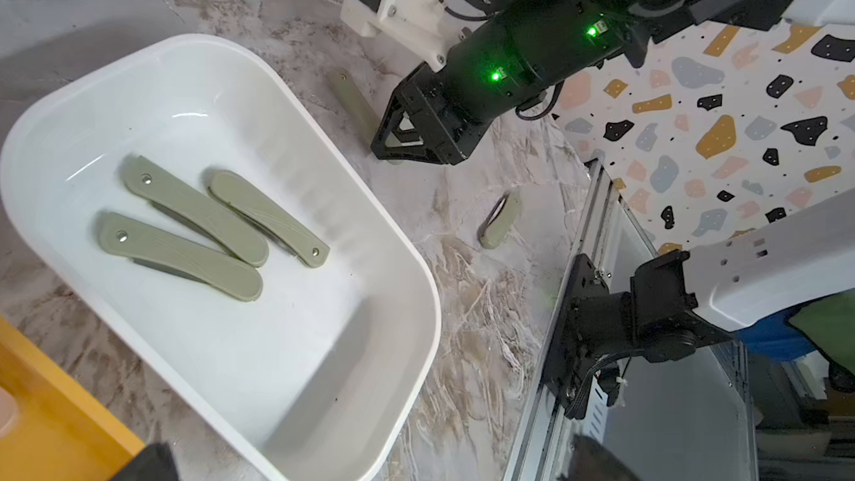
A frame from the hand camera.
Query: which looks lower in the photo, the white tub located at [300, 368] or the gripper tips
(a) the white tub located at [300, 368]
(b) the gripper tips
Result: b
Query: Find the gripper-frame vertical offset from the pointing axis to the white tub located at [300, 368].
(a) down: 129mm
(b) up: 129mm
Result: a
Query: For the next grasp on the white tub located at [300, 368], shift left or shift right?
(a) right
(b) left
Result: b
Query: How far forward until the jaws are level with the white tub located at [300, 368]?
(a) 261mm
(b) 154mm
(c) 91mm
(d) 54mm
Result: b
